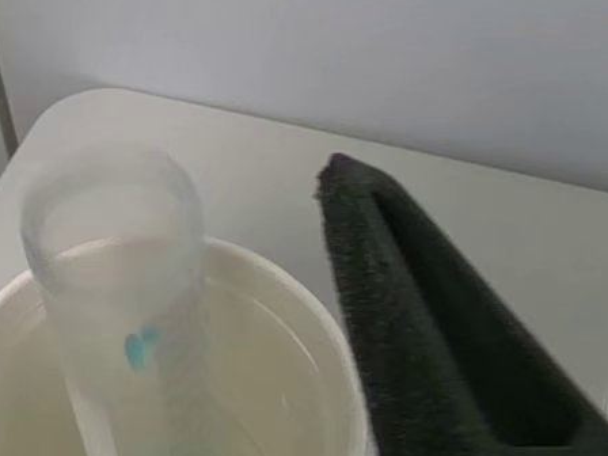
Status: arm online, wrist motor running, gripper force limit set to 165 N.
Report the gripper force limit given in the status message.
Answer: 165 N
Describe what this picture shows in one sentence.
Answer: A clear, tube-like object with small teal spots stands in front of or inside a round cream container on a pale surface, with a dark, fuzzy-looking piece on the right.
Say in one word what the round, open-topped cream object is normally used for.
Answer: Holding
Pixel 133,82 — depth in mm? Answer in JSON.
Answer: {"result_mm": 353}
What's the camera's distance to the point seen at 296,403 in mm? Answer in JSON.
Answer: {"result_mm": 183}
